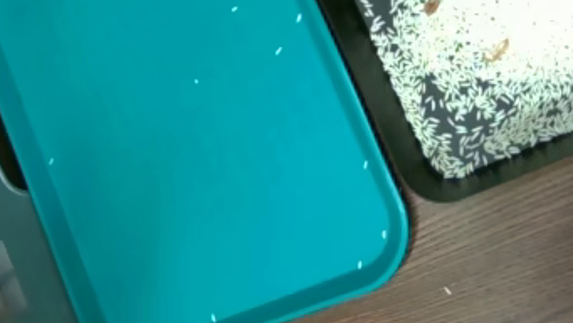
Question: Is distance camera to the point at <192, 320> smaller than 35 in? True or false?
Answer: True.

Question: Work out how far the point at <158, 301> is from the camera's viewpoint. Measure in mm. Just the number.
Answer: 447

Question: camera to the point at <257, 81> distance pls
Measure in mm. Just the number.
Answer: 391

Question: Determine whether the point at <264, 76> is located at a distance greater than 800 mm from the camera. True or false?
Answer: False.

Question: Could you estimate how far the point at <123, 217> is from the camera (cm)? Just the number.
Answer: 45.4

